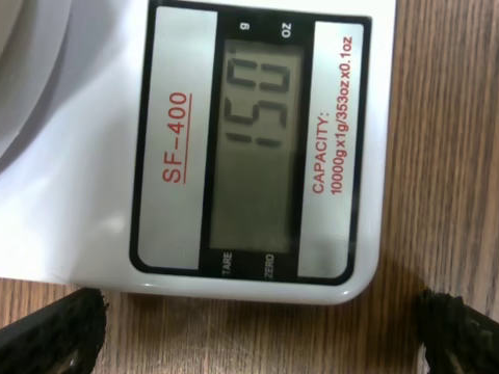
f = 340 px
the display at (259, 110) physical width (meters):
0.020
